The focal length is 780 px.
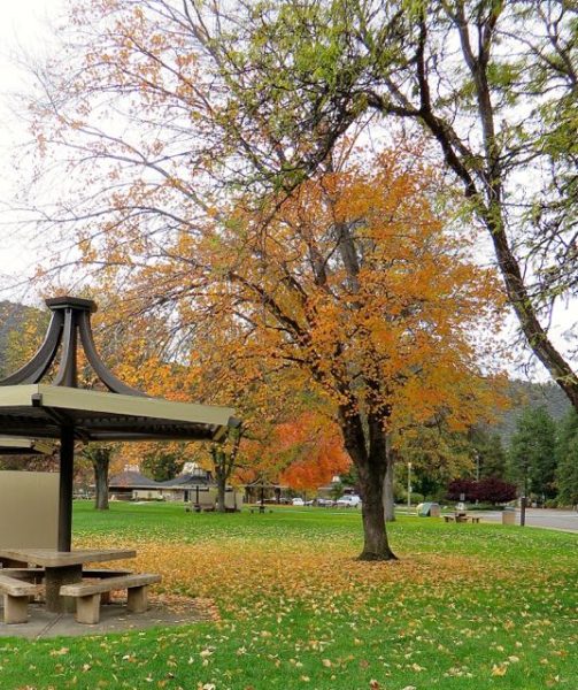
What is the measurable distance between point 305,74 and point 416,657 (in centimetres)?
566

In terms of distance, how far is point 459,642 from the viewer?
7.39m

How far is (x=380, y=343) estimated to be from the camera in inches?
508

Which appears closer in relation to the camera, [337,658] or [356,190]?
[337,658]

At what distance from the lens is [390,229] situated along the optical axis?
13.3 m

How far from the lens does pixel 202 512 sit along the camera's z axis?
41.5 meters

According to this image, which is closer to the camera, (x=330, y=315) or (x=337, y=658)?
(x=337, y=658)

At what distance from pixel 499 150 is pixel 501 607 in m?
5.64

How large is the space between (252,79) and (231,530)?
19.6 metres

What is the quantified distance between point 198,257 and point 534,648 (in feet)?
26.7

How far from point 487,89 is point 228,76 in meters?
4.09

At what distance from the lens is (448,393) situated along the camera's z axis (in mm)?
14547

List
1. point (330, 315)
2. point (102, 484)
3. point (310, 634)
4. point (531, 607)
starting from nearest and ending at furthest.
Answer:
point (310, 634), point (531, 607), point (330, 315), point (102, 484)

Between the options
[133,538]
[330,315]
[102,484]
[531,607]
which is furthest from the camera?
[102,484]

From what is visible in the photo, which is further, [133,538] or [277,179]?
[133,538]

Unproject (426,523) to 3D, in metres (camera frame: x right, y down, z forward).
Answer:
(5.95, 7.71, 33.66)

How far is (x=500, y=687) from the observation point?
5840 mm

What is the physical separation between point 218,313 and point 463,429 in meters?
7.07

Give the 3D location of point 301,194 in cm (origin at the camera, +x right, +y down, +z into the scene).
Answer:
(21, -251, 1305)

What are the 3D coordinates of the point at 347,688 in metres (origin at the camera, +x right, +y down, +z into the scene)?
(0.43, 2.55, 5.79)

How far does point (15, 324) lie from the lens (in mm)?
16344

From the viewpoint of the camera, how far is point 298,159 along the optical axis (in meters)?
9.16

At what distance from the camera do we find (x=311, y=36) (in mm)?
7941
